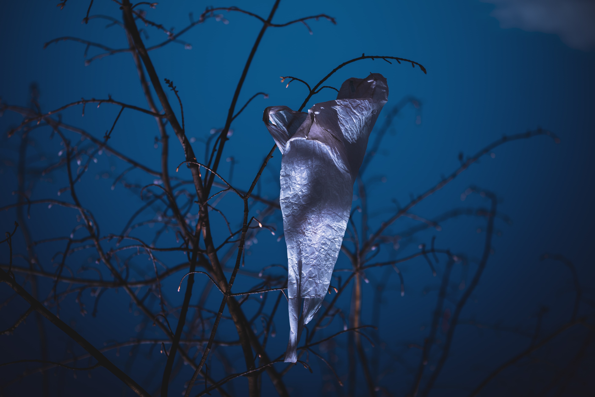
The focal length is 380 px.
Looking through the camera, the crumpled plastic at (319, 187) is about 40.0 cm away.
The segment joining the surface at (296, 275) and the crumpled plastic at (319, 187) has a length of 9.4 cm.
As far as I can tell, the surface at (380, 87) is 42.0 cm from the camera.
The estimated depth of the surface at (296, 275) from the camera is 39.0 cm.
Relative to the camera, the surface at (322, 249) sits at a depth of 39.9 cm.
The Euclidean distance from the surface at (380, 87) to the surface at (322, 249) measures 18.9 cm.
